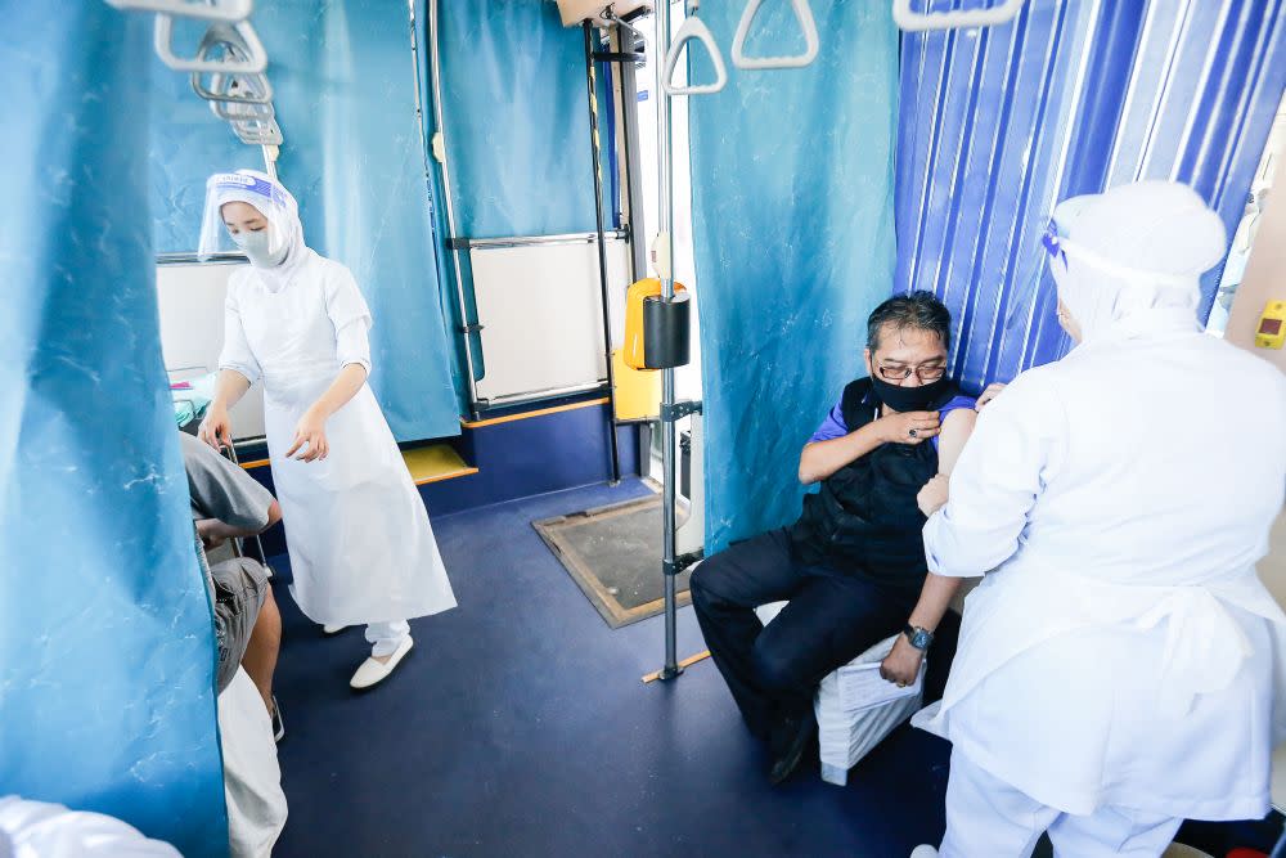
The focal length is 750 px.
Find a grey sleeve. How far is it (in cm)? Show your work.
Pixel: (223, 488)
Edge pixels: (179, 436), (265, 526)
Apparent span = sqrt((265 - 179)^2 + (526 - 436)^2) = 124 px
Actual span: about 26.6 cm
Depth = focal length * actual span / apparent span = 750 * 26.6 / 124 = 160.9 cm
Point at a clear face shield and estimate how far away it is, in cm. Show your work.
Pixel: (1101, 263)
Edge pixels: (1041, 243), (1186, 288)
Apparent span = sqrt((1186 - 1041)^2 + (288 - 243)^2) = 152 px
Actual span: about 22.4 cm
Depth = focal length * actual span / apparent span = 750 * 22.4 / 152 = 110.5 cm
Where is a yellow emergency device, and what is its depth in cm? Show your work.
Pixel: (637, 319)
Edge pixels: (628, 365), (651, 277)
Apparent span = sqrt((651 - 628)^2 + (365 - 277)^2) = 91 px
Actual span: about 22.7 cm
Depth = focal length * actual span / apparent span = 750 * 22.7 / 91 = 187.1 cm
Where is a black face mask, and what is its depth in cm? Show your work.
Pixel: (908, 394)
Edge pixels: (876, 394), (940, 394)
Apparent span = 940 - 876 = 64 px
Actual span: about 13.9 cm
Depth = focal length * actual span / apparent span = 750 * 13.9 / 64 = 162.9 cm
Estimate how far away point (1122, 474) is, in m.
1.042
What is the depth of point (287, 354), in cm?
196.7
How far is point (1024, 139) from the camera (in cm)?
149.8
